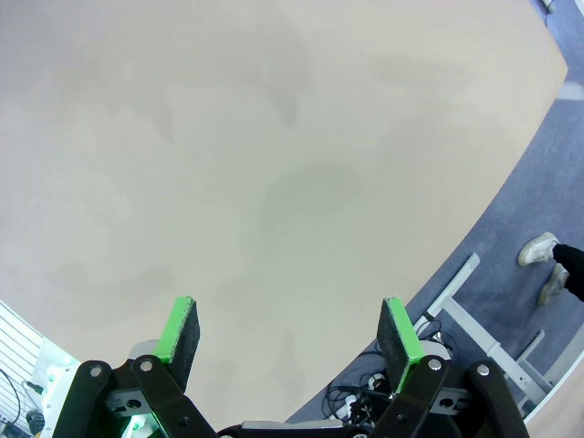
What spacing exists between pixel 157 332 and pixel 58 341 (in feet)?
0.398

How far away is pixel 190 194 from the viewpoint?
252mm

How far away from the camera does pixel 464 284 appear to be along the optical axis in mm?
1389

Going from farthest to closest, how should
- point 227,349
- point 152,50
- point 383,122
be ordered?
point 227,349
point 383,122
point 152,50

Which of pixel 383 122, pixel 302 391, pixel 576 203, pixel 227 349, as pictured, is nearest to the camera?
pixel 383 122

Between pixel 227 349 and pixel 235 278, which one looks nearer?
pixel 235 278

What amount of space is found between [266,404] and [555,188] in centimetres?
173.2

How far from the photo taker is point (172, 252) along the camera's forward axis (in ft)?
0.865

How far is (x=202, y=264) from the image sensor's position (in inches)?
10.67

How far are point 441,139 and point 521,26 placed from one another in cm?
17.3

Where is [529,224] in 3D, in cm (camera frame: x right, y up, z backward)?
(117.2, 0.8, -134.8)

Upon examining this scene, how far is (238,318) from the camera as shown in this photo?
0.956 ft

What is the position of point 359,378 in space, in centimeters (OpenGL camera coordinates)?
(31.9, -72.8, -144.3)

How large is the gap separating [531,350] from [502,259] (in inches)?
34.64

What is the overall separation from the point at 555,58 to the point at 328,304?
37.9 cm

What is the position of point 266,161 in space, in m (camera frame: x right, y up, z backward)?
(-0.020, 0.050, -0.254)

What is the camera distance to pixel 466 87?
0.257 meters

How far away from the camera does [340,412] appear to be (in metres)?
1.362

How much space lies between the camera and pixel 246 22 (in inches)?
8.60

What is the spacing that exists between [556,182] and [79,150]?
1.870 meters

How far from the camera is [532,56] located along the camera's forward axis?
25.4 cm

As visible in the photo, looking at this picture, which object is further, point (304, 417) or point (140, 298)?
point (304, 417)
